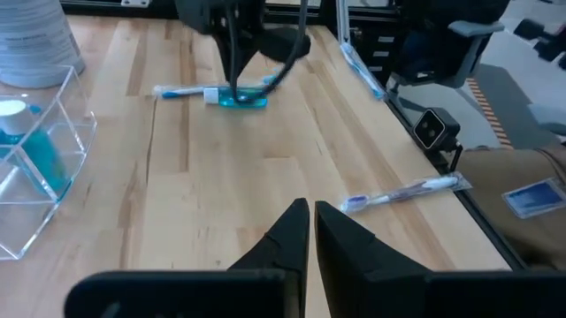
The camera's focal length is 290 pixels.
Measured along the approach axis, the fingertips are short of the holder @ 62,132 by 9.3 inches.
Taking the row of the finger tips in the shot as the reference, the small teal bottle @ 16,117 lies above it.
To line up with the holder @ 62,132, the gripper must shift left.
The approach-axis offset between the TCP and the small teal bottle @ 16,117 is 5.0 inches.
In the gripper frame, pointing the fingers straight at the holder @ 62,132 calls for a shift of 11.0 inches left and 1.1 inches down.
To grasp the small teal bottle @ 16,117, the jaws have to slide left.
